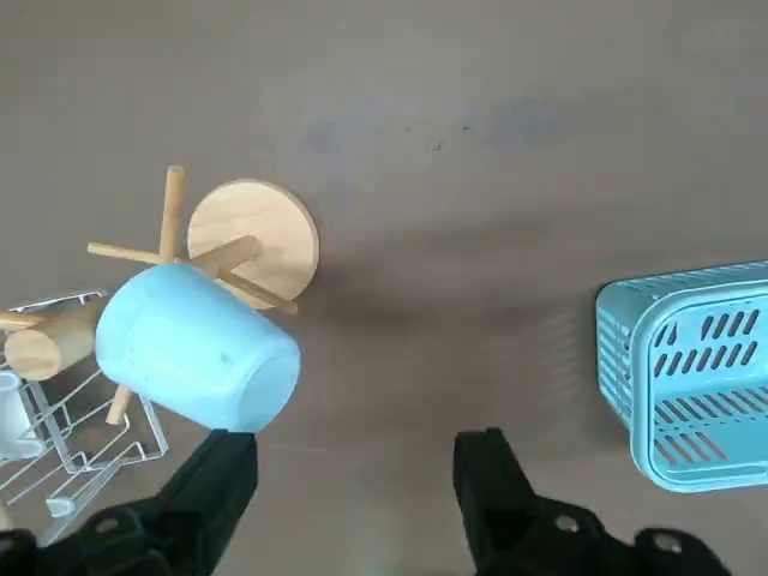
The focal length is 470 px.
1. I'm about to grab the blue IKEA cup. How wide is it in inches? No need to be exact.
Approximately 3 inches.
2. Give me the longest visible dimension of the blue IKEA cup. Report lengths in inches. No need to be exact.
It comes to about 4 inches.
3. How far apart are the blue IKEA cup at pixel (180, 341) and the blue basket at pixel (684, 335) in real space, point to point in inches? No need to be exact.
Close to 23 inches.
4. Which lies at the greater depth: the blue basket or the blue IKEA cup?
The blue basket is the more distant one.
